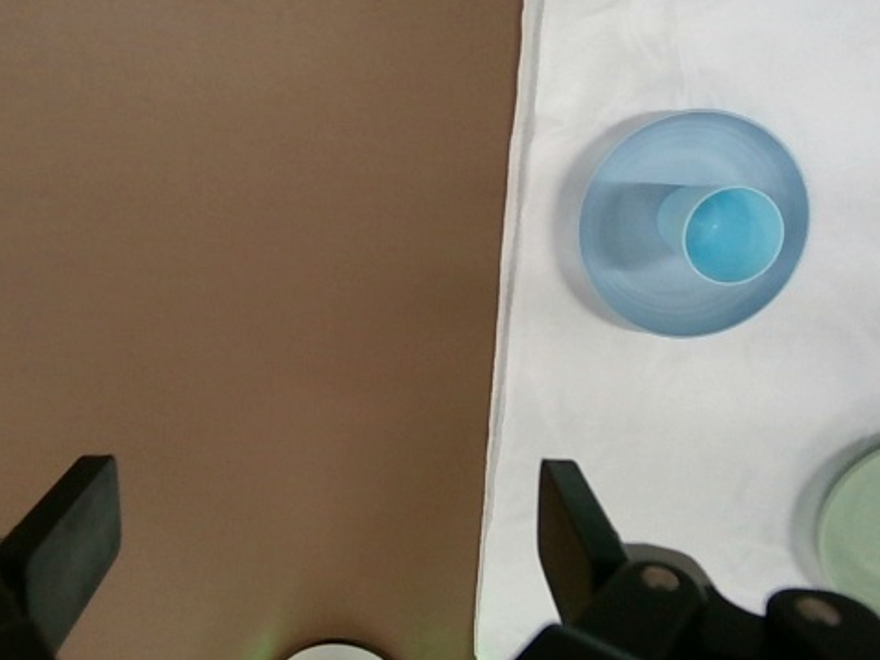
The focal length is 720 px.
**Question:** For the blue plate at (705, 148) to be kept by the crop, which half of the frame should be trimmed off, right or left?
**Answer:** left

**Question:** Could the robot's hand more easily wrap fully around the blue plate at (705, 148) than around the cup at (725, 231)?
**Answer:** no

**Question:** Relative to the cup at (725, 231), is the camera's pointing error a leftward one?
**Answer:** yes

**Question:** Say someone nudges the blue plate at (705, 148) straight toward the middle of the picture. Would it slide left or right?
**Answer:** left

